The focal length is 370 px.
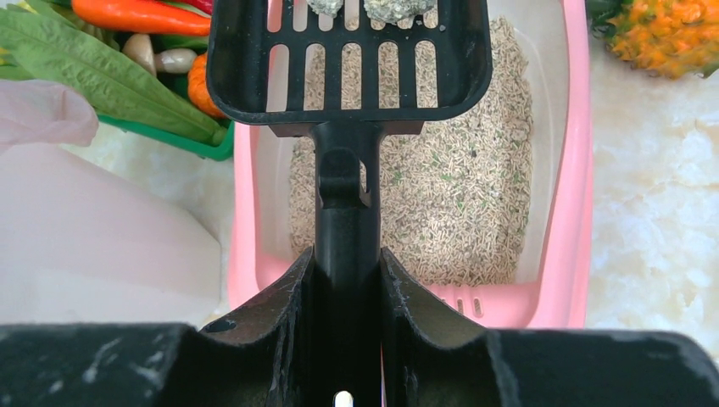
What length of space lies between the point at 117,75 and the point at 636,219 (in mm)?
527

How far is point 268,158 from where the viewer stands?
33.6 cm

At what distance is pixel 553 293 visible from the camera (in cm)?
24.5

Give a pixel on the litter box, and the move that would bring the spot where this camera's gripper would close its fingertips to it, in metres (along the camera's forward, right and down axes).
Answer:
(576, 170), offset (0.079, 0.140, -0.043)

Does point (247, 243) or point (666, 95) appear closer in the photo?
point (247, 243)

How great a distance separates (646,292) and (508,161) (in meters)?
0.17

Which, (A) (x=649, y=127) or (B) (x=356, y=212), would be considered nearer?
(B) (x=356, y=212)

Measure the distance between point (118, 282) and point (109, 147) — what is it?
30.3 cm

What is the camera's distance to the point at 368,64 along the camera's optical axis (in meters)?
0.15

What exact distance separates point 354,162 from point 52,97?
0.22 meters

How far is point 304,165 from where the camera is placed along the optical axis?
38.9 cm

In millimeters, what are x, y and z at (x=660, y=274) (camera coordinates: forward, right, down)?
(319, 265, 60)

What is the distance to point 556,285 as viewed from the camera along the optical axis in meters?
0.24

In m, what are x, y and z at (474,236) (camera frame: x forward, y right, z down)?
(0.344, 0.108, 0.029)

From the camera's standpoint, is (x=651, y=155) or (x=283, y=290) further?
(x=651, y=155)

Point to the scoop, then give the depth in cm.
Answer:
[348, 121], 12.2 cm

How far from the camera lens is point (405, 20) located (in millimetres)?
160

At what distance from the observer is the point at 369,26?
15.5 centimetres

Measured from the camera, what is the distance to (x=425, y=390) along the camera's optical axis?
5.7cm
